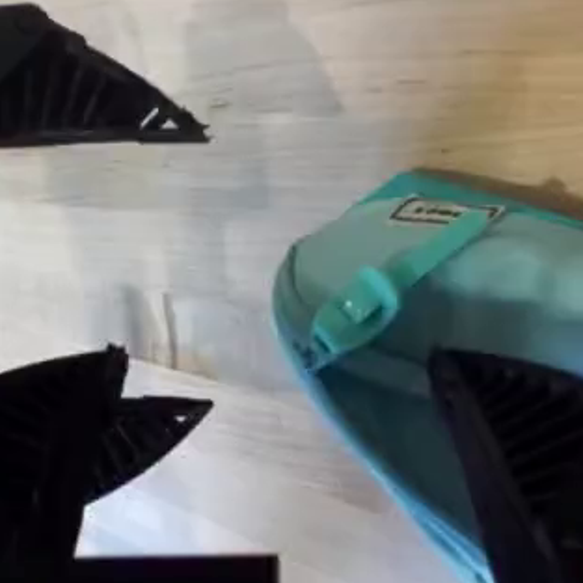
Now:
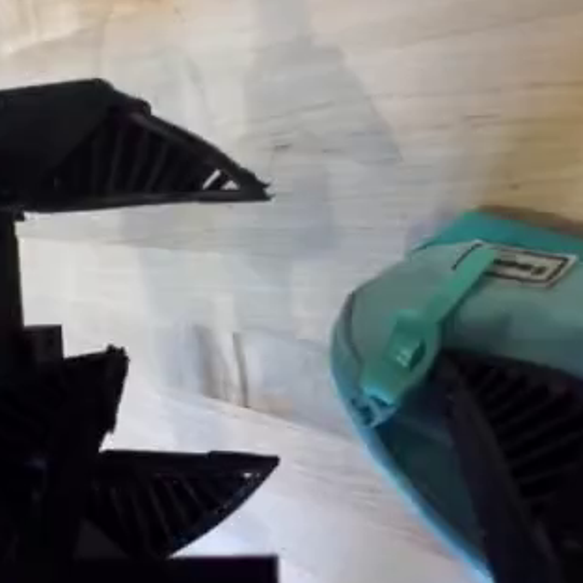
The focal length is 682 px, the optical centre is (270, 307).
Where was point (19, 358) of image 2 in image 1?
out of view
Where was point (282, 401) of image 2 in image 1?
[211, 361]
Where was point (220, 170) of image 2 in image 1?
[159, 108]
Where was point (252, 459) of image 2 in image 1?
[185, 403]
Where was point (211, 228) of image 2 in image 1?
[144, 186]
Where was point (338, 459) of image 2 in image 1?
[265, 417]
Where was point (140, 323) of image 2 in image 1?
[67, 284]
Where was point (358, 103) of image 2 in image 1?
[298, 64]
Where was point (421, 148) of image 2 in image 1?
[358, 110]
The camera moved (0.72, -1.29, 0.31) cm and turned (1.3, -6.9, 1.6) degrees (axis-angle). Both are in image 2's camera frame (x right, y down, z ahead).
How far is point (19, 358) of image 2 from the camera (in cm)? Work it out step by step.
Same point in image 1: out of view, so can't triangulate
Depth by eye: about 26.7 cm
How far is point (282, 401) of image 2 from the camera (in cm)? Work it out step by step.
Same point in image 1: (211, 361)
Lens distortion: small
Without the rotation = (211, 361) rotated by (-1.3, 6.9, -1.6) degrees = (295, 377)
Shift in y = 377 - 401 = -24 px
Pixels from centre = 377 - 307 = 70 px
Depth = (focal length * move down - pixels from centre * move ahead) / shift = (682 * (-1.29) - 70 * 0.31) / (-24) = (-879.78 - 21.7) / (-24) = -901.48 / (-24) = 37.6 cm
